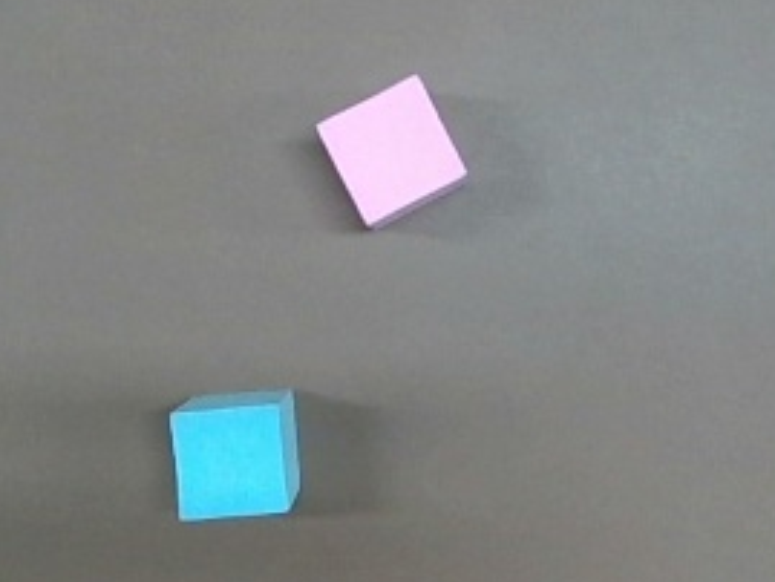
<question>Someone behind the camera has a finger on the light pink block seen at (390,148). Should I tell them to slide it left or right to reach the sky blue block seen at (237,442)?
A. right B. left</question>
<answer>B</answer>
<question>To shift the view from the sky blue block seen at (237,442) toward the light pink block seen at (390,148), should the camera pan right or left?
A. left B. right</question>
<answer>B</answer>
